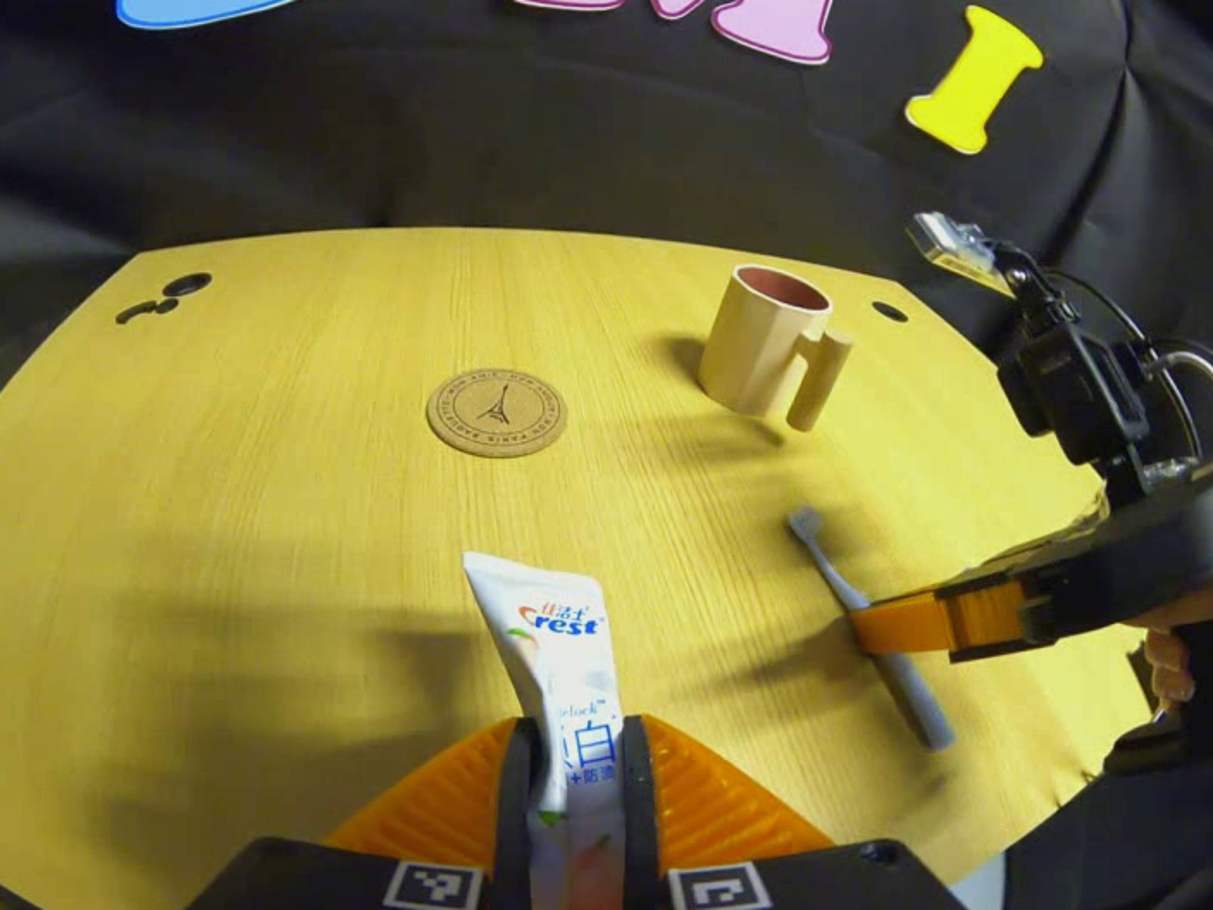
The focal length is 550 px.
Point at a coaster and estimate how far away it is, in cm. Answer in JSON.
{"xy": [498, 412], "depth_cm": 34.5}
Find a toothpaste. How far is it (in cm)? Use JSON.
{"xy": [557, 662], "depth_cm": 13.4}
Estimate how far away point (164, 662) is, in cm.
18.3
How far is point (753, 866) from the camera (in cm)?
6.2
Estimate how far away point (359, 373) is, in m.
0.356
